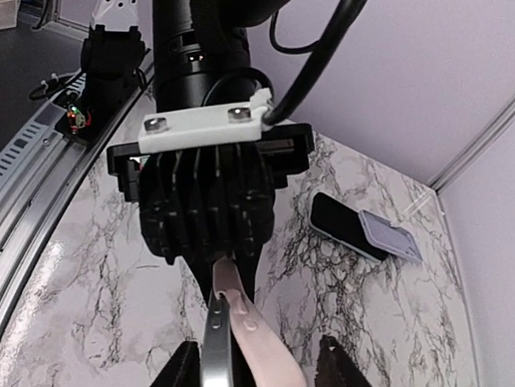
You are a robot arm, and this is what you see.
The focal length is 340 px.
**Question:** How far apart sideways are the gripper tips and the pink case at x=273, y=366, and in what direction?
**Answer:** Right by 0.003 metres.

